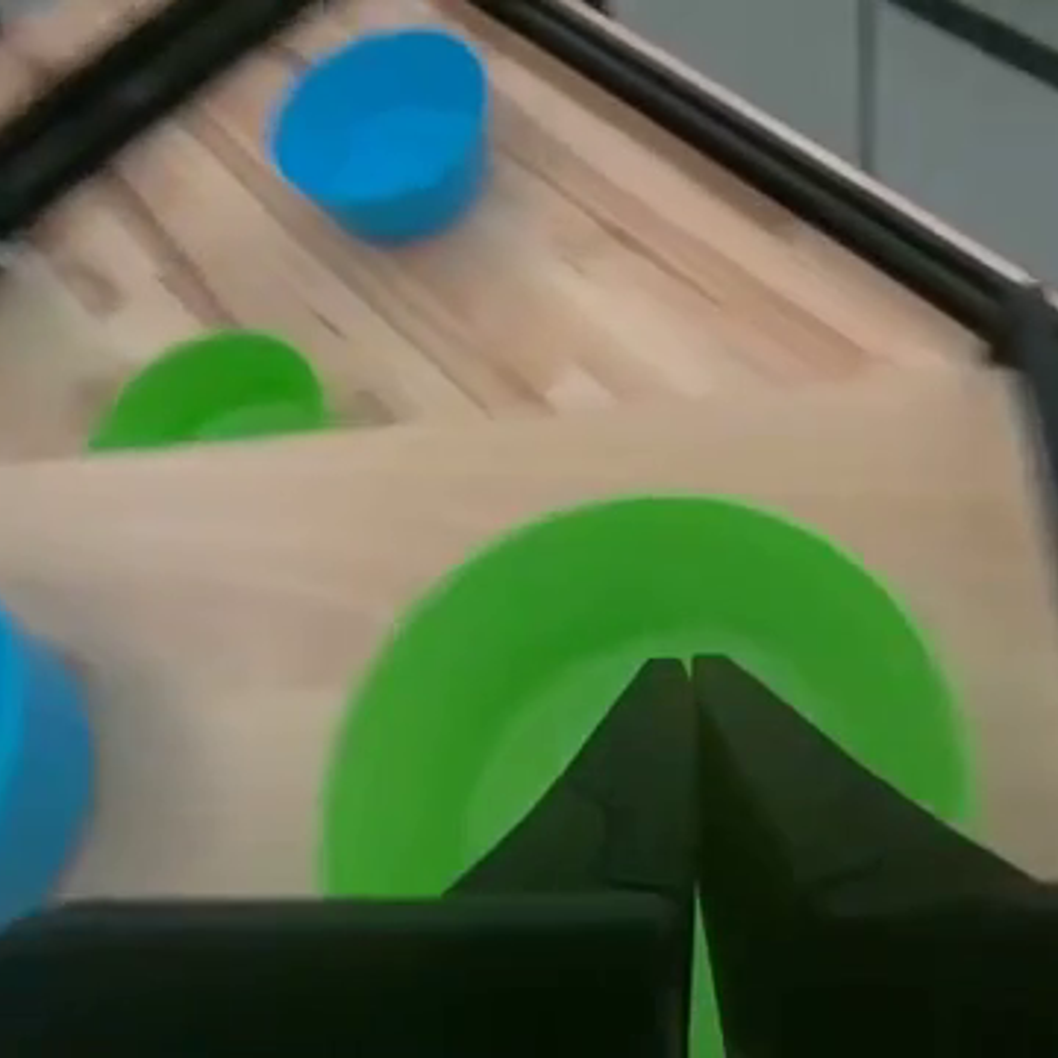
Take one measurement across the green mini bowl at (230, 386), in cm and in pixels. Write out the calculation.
True size ~ 9.3 cm
Opposite edges: (119, 398), (315, 377)
Size in the image = sqrt((315 - 119)**2 + (398 - 377)**2) = 197 px
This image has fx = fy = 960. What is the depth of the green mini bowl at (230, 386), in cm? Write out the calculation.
Depth = focal length * true size / size in the image = 960 * 9.3 / 197 = 45.3 cm
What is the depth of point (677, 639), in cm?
22.3
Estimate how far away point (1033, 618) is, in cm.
23.0
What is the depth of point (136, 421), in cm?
44.7
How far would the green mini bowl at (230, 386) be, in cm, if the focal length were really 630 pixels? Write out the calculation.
Depth = focal length * true size / size in the image = 630 * 9.3 / 197 = 29.7 cm
